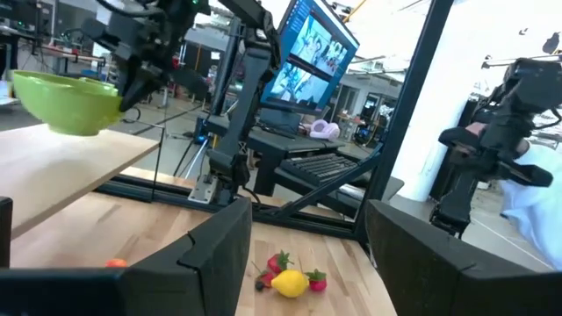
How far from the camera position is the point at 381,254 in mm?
92

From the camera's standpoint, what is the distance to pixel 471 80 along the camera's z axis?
11.896 feet

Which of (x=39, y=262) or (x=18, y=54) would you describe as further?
(x=18, y=54)

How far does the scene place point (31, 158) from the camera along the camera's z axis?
0.38 m

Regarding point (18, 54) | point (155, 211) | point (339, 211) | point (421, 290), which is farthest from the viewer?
point (18, 54)

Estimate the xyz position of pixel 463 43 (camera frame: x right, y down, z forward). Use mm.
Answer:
(2257, -1476, 3537)

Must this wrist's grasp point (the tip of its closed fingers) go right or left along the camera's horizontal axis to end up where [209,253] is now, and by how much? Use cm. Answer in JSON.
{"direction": "left", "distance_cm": 2.7}

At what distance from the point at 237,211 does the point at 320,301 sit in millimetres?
457

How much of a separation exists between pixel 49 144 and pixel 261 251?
41.1 centimetres

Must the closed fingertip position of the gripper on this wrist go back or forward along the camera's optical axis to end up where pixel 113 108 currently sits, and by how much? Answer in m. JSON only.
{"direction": "forward", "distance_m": 0.300}

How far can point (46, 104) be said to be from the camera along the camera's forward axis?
364 mm

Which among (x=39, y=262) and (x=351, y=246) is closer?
(x=39, y=262)

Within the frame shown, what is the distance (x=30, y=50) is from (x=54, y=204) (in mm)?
4370

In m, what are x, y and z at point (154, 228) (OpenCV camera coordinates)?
(-0.255, 0.134, 0.558)

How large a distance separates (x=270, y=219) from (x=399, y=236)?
63.7 centimetres

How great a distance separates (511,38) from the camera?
11.253 feet

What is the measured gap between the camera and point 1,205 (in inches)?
8.83

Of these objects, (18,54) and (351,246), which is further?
(18,54)

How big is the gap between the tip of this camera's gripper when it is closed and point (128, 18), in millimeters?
380

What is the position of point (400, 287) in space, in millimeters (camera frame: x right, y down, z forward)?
(34, 36, 81)

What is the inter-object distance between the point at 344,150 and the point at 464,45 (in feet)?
10.67

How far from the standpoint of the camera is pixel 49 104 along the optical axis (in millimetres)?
365

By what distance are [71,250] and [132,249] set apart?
8.5cm

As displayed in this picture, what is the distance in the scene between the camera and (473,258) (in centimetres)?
6.3

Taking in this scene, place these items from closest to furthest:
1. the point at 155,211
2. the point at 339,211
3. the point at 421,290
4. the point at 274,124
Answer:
the point at 421,290 → the point at 155,211 → the point at 339,211 → the point at 274,124

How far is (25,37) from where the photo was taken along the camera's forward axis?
3289mm

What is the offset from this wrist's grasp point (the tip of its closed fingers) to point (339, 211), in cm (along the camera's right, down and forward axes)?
(15.7, 13.1, 74.2)
